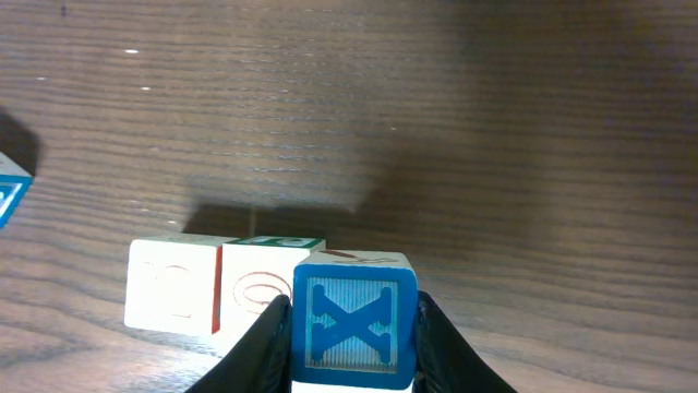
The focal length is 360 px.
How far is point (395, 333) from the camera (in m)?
0.082
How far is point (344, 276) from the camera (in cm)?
8.4
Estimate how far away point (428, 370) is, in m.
0.079
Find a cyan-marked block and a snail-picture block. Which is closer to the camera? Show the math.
Cyan-marked block: pixel (354, 285), depth: about 8.4 cm
Snail-picture block: pixel (176, 261), depth: about 11.5 cm
Comparison: 8.4 < 11.5
Closer: cyan-marked block
